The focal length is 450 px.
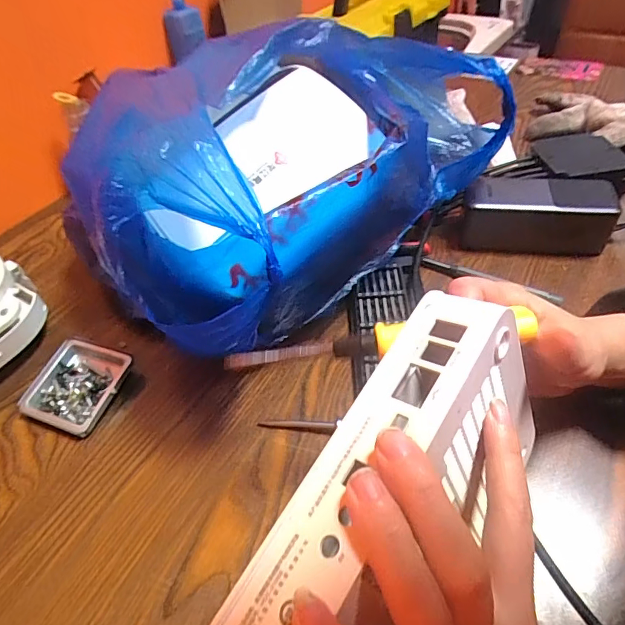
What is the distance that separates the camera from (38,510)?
0.306m

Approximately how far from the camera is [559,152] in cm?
44.9

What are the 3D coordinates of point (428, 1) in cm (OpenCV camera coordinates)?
(14.6, -39.1, 56.8)

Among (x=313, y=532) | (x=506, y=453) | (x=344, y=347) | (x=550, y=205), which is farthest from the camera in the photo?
(x=550, y=205)

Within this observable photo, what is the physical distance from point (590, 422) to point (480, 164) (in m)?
0.228

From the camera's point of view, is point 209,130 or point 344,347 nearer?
point 344,347

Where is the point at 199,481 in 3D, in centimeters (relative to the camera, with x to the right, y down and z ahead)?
(-7.8, 11.6, 31.1)

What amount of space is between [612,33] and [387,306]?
2.837ft

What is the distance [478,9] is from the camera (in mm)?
1085

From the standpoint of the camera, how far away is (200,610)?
10.15 inches

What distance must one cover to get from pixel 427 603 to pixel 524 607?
0.054 meters

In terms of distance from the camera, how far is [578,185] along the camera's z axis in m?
0.401

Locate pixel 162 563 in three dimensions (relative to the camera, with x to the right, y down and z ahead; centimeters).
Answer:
(-9.2, 15.4, 27.7)

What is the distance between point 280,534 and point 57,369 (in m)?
0.307

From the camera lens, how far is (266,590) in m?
0.136

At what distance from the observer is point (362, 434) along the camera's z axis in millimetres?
157

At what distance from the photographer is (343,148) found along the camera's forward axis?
17.60 inches

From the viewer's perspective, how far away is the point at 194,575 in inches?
10.65

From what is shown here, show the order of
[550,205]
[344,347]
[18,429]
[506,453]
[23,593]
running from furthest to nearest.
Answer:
[550,205] → [18,429] → [23,593] → [344,347] → [506,453]

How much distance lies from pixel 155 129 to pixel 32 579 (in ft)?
0.934

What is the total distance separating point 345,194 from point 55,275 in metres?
0.344

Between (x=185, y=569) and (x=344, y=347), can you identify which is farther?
(x=185, y=569)

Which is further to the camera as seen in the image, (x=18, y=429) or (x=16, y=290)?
(x=16, y=290)
